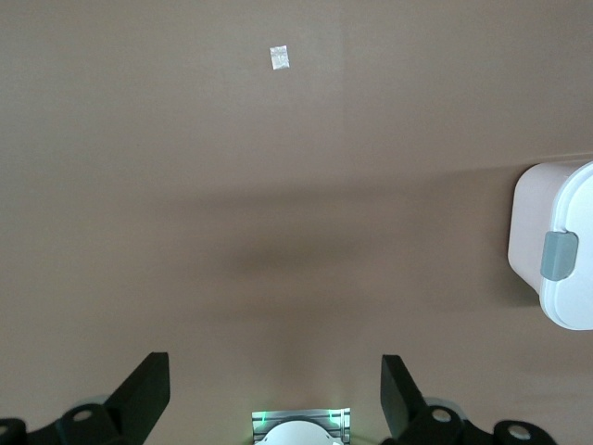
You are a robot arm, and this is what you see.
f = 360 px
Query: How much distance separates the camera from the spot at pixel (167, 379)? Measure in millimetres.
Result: 149
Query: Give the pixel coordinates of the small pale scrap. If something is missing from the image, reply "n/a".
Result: (280, 58)
